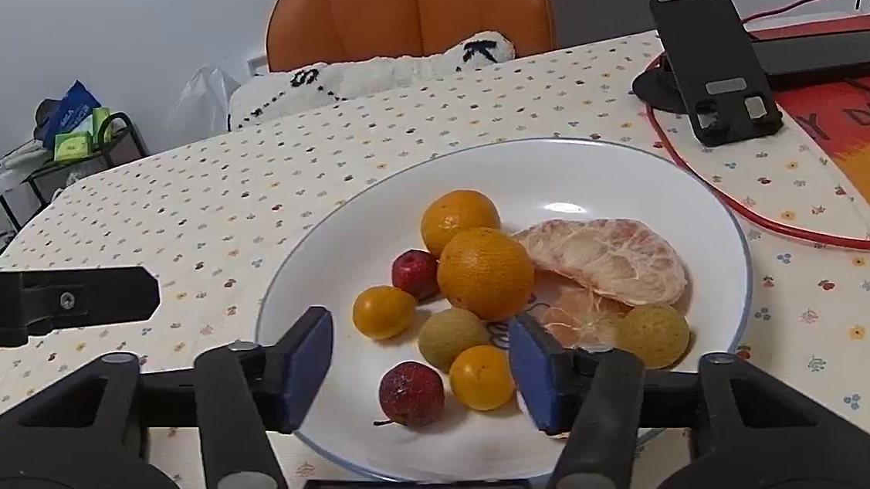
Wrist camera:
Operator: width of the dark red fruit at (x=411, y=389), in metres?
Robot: The real width of the dark red fruit at (x=411, y=389) is roughly 0.025 m.
